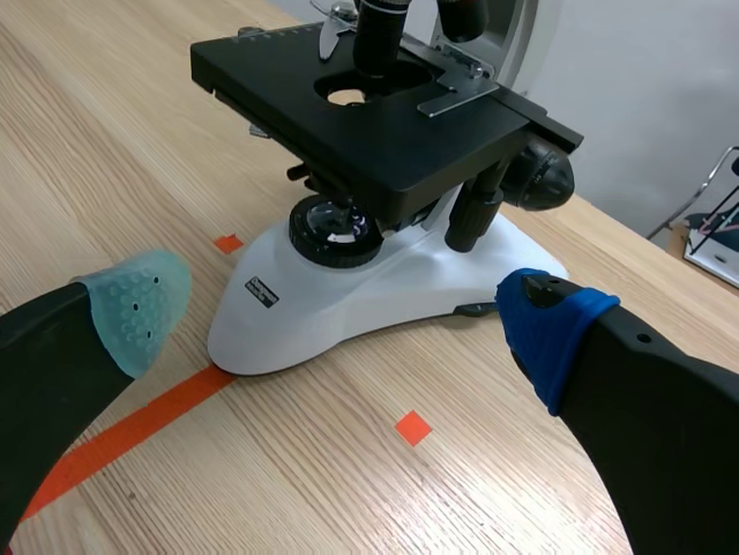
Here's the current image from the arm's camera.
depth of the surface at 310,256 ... 28.6 cm.
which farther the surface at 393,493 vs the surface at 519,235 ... The surface at 519,235.
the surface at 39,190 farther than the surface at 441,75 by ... 13.9 cm.
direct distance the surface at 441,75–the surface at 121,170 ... 32.2 cm.
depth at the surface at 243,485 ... 25.8 cm.
